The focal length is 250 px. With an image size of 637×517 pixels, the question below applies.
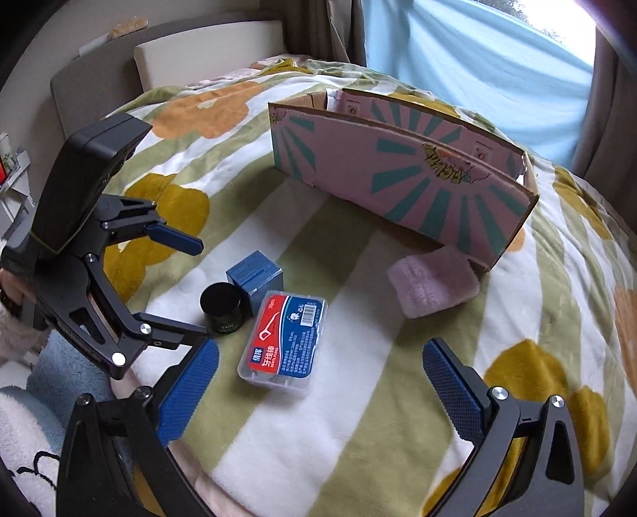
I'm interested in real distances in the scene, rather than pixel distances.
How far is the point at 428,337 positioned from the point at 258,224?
0.213 meters

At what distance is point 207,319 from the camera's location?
0.185 metres

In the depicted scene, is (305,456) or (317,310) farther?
(317,310)

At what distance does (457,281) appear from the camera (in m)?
0.180

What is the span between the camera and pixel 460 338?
179 mm

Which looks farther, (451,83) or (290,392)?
(451,83)

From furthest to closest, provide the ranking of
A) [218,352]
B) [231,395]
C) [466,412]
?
[231,395] → [218,352] → [466,412]

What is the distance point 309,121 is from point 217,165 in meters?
0.193

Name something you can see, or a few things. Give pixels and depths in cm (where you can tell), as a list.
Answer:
- headboard (199, 60)
- floss-pick case (285, 338): 16.8 cm
- jar (221, 306): 18.3 cm

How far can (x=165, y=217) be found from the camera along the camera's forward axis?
0.269 m

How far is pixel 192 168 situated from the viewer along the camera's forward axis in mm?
343

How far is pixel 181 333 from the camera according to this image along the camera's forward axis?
0.428 ft

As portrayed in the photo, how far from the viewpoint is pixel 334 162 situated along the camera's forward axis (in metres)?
0.250

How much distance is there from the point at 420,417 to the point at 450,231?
167 millimetres

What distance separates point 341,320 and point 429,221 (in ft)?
0.417

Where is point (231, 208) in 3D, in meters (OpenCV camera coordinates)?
(-0.110, -0.080, 0.287)

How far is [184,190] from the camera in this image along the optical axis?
305 millimetres

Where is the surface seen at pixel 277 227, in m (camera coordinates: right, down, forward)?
(-0.046, -0.050, 0.268)
